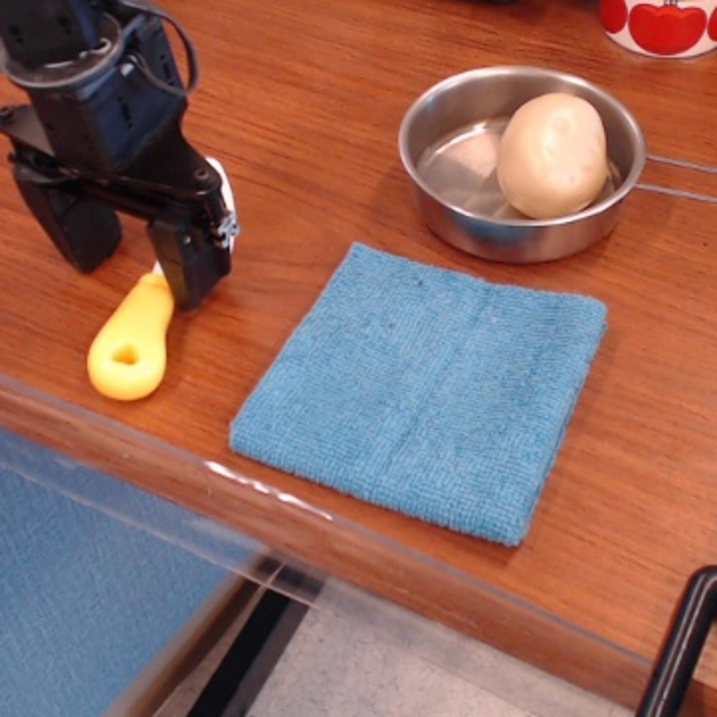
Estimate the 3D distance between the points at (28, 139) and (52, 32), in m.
0.07
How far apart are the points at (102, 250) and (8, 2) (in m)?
0.14
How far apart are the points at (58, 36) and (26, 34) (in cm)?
1.0
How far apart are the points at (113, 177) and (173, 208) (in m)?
0.02
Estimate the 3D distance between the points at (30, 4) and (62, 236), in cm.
11.6
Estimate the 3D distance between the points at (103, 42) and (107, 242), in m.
0.12
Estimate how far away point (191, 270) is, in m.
0.43
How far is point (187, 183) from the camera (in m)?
0.41
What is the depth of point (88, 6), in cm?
38.7
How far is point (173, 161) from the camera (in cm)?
41.9
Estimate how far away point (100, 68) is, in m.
0.39
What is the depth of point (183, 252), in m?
0.42
